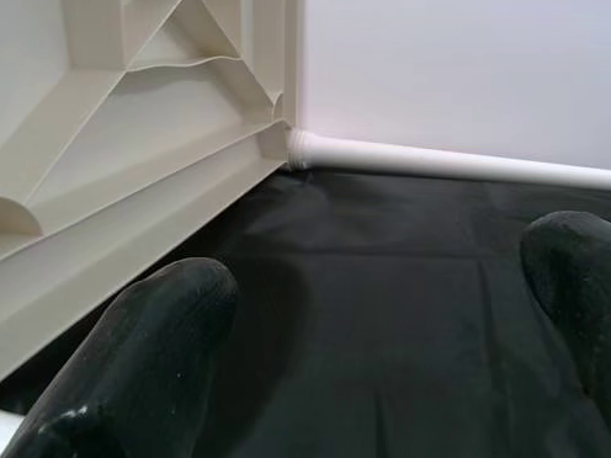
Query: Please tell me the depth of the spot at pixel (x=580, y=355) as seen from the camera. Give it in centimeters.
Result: 7.8 centimeters
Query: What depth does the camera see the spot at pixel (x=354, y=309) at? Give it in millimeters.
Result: 324 millimeters
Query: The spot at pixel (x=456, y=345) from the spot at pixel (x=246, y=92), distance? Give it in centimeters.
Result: 28.7 centimeters
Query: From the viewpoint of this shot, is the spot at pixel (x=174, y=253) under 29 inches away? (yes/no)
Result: yes
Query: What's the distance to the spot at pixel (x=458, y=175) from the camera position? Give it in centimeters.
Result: 56.1 centimeters
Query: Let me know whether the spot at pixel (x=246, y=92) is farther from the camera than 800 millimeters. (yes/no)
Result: no
